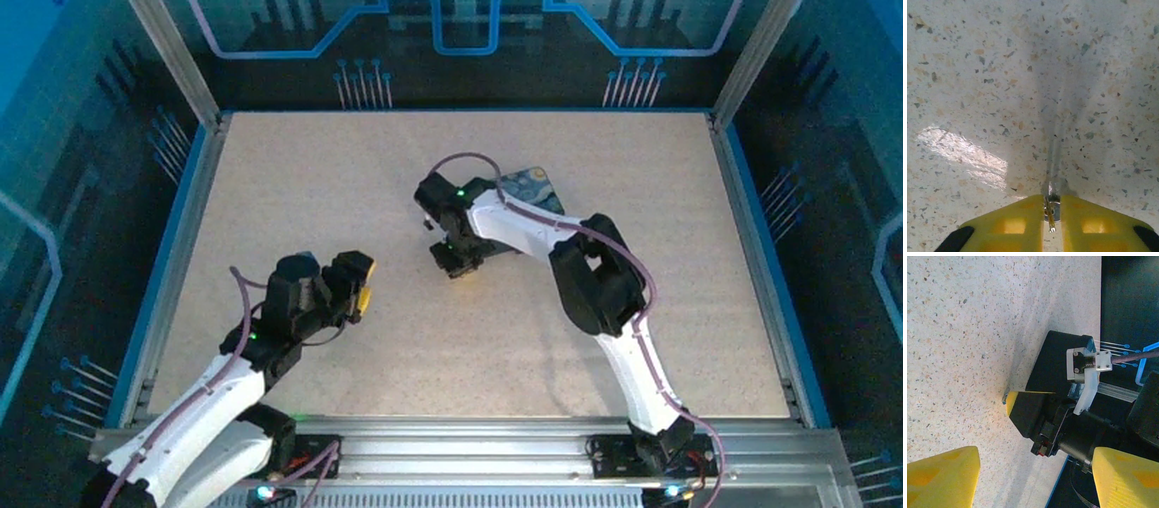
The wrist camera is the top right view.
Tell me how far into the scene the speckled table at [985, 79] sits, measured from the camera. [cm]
8.5
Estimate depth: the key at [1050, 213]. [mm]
100
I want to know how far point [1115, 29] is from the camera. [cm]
7.5
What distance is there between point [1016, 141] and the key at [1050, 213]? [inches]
1.6
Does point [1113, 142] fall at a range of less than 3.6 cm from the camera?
no
